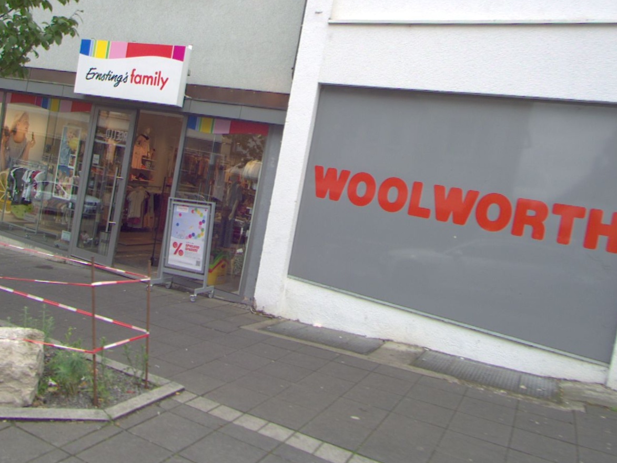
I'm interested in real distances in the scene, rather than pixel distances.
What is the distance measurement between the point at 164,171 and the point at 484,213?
9414mm

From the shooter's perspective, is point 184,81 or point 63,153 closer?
point 184,81

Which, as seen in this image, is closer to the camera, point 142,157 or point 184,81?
point 184,81

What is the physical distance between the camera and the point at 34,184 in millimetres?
8836

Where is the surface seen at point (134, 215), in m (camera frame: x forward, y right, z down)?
(10.41, -3.62, -0.31)

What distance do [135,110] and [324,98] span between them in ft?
10.3

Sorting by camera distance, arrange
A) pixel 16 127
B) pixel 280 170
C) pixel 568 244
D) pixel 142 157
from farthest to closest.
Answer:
1. pixel 142 157
2. pixel 16 127
3. pixel 280 170
4. pixel 568 244

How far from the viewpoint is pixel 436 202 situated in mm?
6081

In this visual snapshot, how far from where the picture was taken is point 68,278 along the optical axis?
7.31 meters

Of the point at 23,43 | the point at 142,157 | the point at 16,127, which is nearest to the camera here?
the point at 23,43

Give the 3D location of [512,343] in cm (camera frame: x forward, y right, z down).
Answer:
(583, 212, 114)

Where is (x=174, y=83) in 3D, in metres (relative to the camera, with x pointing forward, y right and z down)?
(7.11, -1.91, -2.02)

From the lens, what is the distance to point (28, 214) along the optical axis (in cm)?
1005

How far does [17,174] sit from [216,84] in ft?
14.1

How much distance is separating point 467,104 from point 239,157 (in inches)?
522

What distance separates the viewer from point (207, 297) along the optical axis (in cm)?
736

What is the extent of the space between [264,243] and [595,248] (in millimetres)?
3728

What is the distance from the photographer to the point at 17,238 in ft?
28.7

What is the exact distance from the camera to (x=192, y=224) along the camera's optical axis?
7176 mm

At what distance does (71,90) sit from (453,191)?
598 cm

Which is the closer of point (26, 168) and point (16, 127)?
point (26, 168)

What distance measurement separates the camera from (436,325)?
6126mm

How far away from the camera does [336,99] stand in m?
6.55
